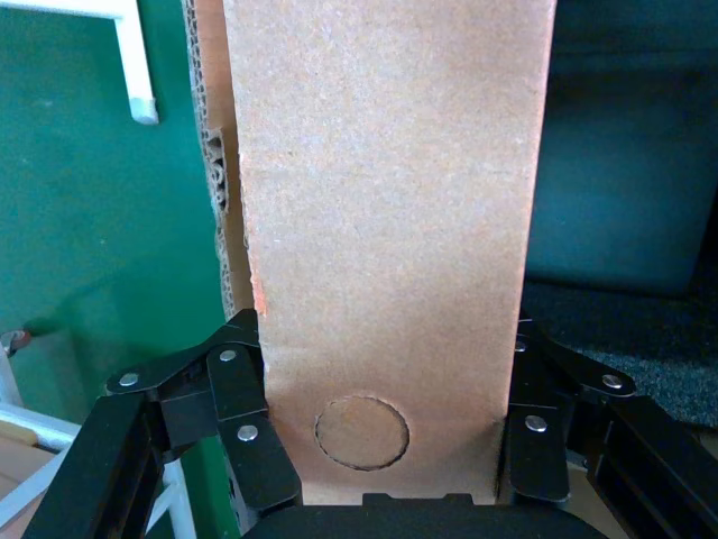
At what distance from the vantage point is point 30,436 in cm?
85.4

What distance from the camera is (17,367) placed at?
1.175 meters

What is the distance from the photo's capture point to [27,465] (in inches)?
32.48

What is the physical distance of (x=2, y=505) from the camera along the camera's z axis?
29.55 inches

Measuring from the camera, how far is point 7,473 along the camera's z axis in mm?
805

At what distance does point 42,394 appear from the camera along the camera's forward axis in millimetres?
1202

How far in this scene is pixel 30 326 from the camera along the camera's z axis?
42.57 inches

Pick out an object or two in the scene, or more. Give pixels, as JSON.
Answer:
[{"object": "black foam", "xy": [660, 349]}]

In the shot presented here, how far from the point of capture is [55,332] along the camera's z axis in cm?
106.2
